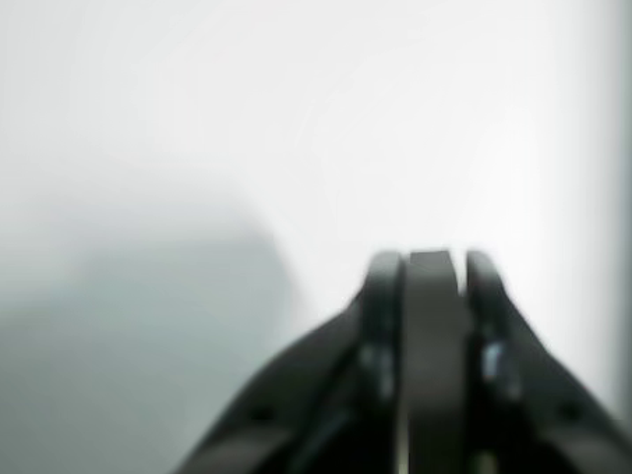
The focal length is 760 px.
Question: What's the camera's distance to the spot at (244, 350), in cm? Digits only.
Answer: 16.3

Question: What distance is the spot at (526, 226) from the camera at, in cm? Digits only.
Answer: 16.6

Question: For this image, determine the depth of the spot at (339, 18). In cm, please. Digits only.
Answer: 17.9

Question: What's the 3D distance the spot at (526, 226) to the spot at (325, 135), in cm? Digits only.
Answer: 4.9

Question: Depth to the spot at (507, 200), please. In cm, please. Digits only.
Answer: 16.8

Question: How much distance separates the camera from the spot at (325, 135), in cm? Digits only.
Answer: 17.3

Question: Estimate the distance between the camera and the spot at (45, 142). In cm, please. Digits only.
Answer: 17.7

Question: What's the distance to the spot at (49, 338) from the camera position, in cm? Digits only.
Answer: 16.8

